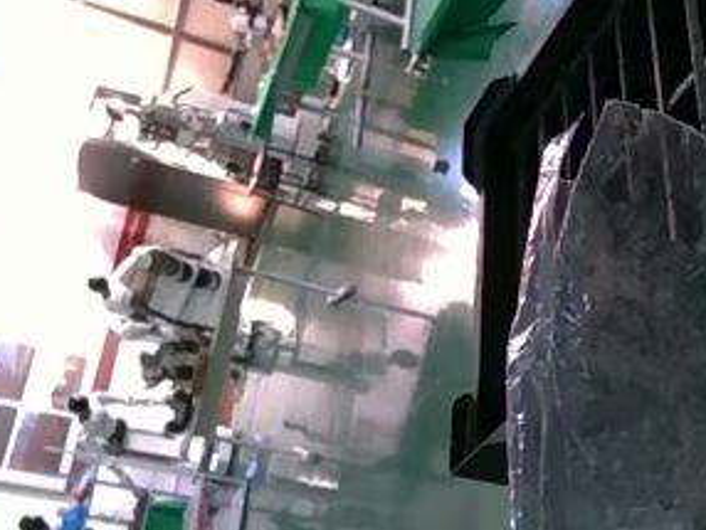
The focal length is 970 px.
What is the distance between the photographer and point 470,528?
3022mm

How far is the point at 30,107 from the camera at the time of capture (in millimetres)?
8143

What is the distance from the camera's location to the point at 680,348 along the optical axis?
7.08 inches

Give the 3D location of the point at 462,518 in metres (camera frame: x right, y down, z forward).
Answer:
(0.357, 0.831, 3.105)

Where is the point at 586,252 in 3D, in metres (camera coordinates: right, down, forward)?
(0.045, -0.002, 0.183)

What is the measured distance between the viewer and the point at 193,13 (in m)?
7.848

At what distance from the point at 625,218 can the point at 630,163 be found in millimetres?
12

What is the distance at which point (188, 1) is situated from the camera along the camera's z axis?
780.9cm

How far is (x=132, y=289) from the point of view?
625.0 cm

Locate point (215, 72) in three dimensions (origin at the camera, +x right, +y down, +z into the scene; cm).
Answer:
(-104.5, -150.4, 807.9)

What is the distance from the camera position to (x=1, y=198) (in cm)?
800.9

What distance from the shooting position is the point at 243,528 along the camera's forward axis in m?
6.378

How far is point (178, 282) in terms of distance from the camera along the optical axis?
249.61 inches
